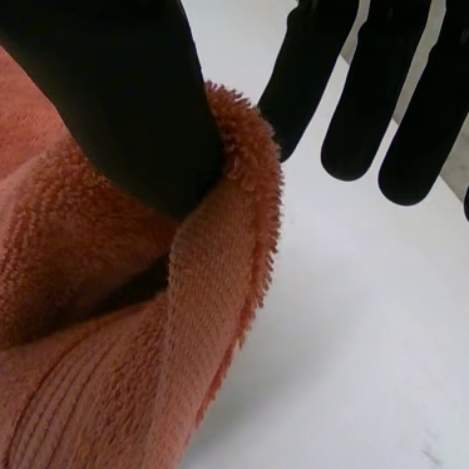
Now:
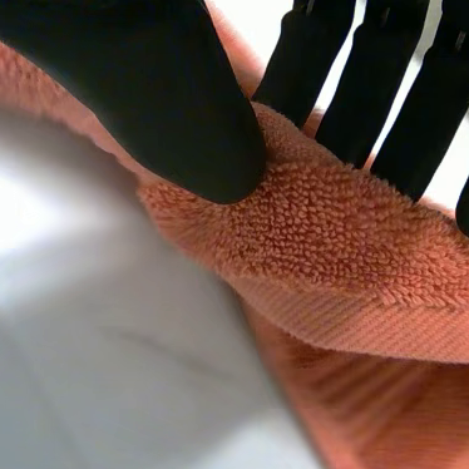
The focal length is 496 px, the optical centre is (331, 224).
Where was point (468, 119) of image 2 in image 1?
hidden
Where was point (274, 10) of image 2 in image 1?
[241, 60]
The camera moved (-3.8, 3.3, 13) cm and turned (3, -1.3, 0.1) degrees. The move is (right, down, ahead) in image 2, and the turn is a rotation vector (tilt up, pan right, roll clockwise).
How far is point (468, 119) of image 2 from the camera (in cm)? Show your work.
Same point in image 1: hidden, so can't triangulate
Depth ~ 58.4 cm
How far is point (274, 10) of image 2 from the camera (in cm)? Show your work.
Same point in image 1: (241, 60)
Lens distortion: small
Without the rotation = (241, 60) rotated by (-3, 1.3, -0.1) degrees = (254, 89)
Disparity in y = 89 - 10 = 79 px
Pixels from centre = 89 - 224 = -135 px
Depth = (focal length * move down - pixels from centre * move ahead) / disparity = (496 * 3.3 - (-135) * 13) / 79 = (1636.8 - (-1755)) / 79 = 3391.8 / 79 = 42.9 cm
